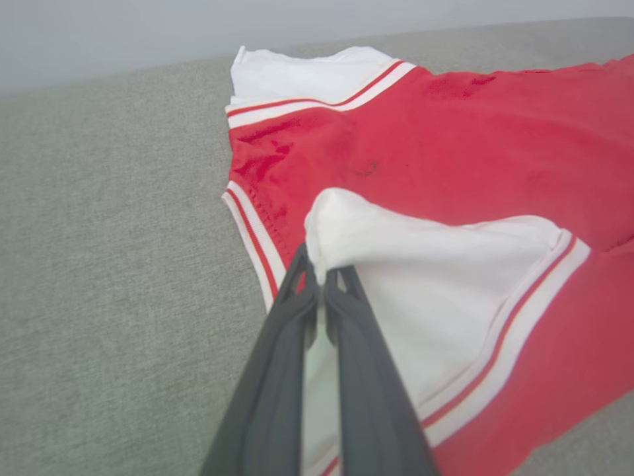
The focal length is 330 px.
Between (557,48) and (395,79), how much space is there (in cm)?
23.0

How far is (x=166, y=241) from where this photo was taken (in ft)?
0.62

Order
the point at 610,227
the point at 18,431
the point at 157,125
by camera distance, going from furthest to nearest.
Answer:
the point at 157,125 > the point at 610,227 > the point at 18,431

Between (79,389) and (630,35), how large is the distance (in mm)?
660

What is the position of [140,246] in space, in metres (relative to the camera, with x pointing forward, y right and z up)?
(0.187, -0.100, -0.005)

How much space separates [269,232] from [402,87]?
166 millimetres

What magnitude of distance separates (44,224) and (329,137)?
18.3 centimetres

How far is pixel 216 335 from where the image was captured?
162 millimetres

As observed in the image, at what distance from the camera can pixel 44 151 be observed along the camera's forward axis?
0.23 meters

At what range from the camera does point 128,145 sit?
23.2 centimetres

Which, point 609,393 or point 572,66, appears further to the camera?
point 572,66

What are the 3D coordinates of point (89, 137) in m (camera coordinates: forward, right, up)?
(0.239, -0.167, 0.074)

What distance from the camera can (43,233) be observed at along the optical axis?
0.629 ft

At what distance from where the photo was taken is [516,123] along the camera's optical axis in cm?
24.4

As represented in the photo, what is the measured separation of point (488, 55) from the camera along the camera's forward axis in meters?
0.31

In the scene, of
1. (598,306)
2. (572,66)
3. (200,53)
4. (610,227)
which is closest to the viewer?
(598,306)

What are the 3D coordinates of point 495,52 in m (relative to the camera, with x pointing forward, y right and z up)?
(0.315, 0.188, 0.195)

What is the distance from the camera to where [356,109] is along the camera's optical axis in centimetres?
24.3

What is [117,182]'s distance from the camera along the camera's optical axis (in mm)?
213

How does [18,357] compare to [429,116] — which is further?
[429,116]

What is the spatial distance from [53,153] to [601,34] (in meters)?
0.60

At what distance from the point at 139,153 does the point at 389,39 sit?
0.27 meters

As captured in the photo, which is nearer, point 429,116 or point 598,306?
point 598,306
